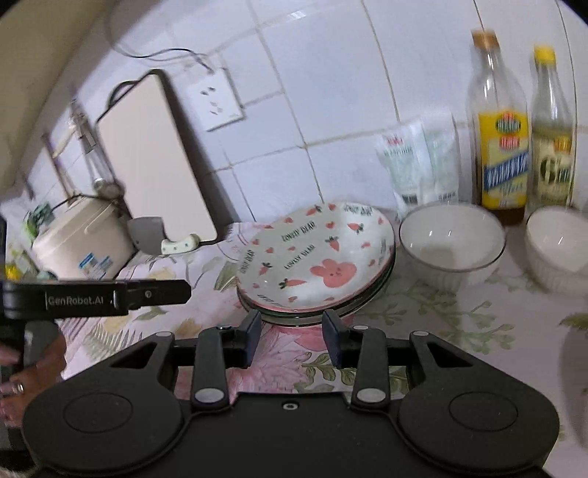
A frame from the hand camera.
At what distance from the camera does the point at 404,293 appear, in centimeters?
approx. 28.8 centimeters
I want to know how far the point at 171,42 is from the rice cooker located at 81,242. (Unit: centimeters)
approx. 48.0 centimeters
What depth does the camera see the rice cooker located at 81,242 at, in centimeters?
approx. 51.2 centimeters
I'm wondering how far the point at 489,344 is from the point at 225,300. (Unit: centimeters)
approx. 34.0 centimeters
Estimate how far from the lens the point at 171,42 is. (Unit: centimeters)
approx. 33.7 centimeters
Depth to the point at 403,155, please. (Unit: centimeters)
approx. 32.8 centimeters
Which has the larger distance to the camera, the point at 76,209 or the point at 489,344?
the point at 76,209
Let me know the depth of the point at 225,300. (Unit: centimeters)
approx. 38.8 centimeters
